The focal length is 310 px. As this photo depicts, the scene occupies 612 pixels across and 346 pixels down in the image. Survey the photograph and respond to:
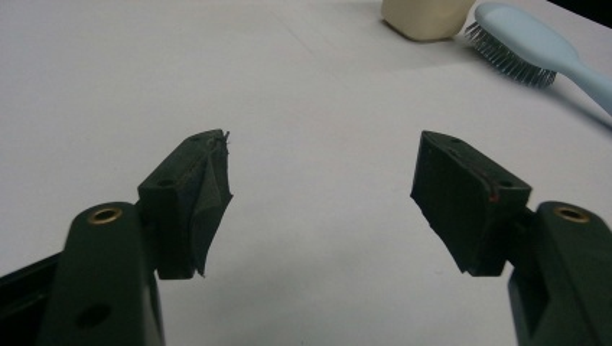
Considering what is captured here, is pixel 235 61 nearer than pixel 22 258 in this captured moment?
No

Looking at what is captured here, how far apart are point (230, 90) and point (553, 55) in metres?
0.304

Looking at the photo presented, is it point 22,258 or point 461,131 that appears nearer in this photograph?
point 22,258

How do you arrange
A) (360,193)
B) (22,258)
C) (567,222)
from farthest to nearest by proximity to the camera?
(360,193) > (22,258) > (567,222)

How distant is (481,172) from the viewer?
0.268 feet

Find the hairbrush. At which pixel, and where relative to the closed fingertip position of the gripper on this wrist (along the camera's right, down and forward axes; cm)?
[537, 51], offset (21.8, -11.3, 19.2)

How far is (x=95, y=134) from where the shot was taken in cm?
19.3

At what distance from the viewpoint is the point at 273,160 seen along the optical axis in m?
0.198

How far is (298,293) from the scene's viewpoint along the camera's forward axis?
14.1 cm

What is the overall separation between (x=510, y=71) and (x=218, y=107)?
303 millimetres

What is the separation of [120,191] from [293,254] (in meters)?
0.098

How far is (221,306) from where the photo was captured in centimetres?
13.3

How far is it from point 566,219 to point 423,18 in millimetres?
326

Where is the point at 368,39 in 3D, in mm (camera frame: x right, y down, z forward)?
(70, -150, 350)

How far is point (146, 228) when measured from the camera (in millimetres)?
74

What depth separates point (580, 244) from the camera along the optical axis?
0.063 m

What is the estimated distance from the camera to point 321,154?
8.17 inches

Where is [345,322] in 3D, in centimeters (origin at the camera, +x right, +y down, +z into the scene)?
(1.7, 6.5, 13.5)
